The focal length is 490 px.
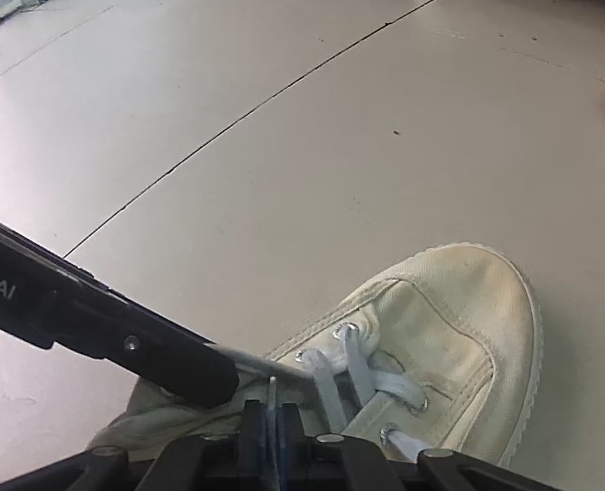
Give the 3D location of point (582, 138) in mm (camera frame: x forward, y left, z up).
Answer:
(308, -201, 81)

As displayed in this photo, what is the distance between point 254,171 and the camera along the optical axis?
1.105ft

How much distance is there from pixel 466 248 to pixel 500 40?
0.326 meters

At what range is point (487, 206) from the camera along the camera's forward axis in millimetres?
275

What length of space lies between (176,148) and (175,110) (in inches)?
2.71

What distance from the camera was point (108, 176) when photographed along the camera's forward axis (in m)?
0.375

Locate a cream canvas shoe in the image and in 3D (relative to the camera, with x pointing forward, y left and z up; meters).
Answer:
(458, 322), at (0.191, -0.063, -0.030)

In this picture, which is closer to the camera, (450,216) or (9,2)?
(450,216)

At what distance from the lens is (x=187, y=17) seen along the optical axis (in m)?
0.640

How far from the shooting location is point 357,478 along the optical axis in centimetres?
7.9

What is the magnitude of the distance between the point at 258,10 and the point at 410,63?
0.277 m

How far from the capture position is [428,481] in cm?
7.9

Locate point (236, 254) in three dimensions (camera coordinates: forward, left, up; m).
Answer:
(0.283, 0.038, -0.005)

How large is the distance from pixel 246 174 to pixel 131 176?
9.8cm

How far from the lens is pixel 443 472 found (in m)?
0.079

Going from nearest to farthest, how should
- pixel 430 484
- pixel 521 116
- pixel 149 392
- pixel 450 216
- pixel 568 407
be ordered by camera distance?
pixel 430 484, pixel 149 392, pixel 568 407, pixel 450 216, pixel 521 116

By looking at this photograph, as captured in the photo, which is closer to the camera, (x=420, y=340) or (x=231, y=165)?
(x=420, y=340)

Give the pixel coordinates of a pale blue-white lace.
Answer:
(391,385)

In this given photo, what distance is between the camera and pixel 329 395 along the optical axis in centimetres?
15.3
